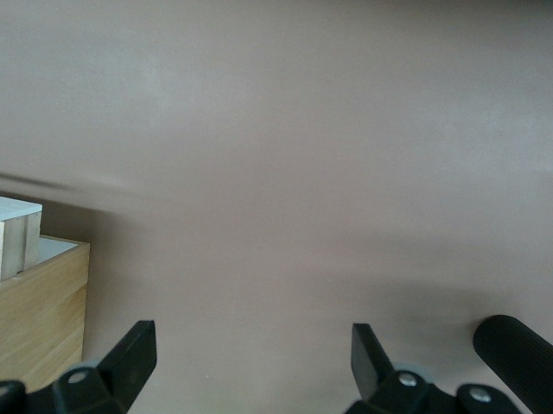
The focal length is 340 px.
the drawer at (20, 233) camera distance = 427 millimetres
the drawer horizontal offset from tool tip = 320 millimetres to the left
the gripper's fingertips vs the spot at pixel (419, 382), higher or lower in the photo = higher
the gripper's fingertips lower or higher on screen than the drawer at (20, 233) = lower
